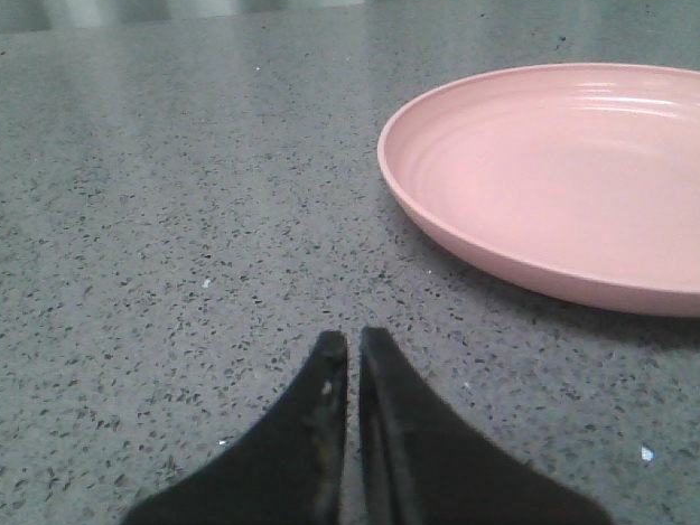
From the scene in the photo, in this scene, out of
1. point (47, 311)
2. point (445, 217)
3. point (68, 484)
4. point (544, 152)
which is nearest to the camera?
point (68, 484)

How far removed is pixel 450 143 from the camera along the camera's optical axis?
0.285 meters

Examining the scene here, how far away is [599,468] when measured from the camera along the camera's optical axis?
0.148 metres

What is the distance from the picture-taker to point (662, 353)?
17.9 centimetres

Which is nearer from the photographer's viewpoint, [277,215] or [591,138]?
[277,215]

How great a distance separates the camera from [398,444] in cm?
7.0

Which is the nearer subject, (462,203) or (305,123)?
(462,203)

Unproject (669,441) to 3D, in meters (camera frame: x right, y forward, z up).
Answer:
(0.087, 0.153, -0.049)

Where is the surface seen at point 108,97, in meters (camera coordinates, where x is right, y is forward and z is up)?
(-0.178, 0.404, 0.121)

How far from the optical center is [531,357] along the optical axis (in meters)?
0.180

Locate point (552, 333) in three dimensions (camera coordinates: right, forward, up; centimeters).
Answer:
(6.8, 18.8, -2.4)

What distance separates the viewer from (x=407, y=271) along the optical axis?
8.59 inches

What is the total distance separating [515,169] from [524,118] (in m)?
0.055

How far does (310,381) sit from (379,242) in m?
0.150

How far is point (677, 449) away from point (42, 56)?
56.7cm

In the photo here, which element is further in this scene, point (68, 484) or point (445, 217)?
point (445, 217)

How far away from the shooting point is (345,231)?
9.60 inches

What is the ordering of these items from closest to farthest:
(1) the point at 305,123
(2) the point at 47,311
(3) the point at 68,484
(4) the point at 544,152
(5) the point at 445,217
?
(3) the point at 68,484, (2) the point at 47,311, (5) the point at 445,217, (4) the point at 544,152, (1) the point at 305,123

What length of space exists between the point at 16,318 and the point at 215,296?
73 mm

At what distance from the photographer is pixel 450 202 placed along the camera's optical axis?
0.815ft

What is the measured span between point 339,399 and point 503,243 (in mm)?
155

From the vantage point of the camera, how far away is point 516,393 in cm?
16.9

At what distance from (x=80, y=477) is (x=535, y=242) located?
0.584 feet
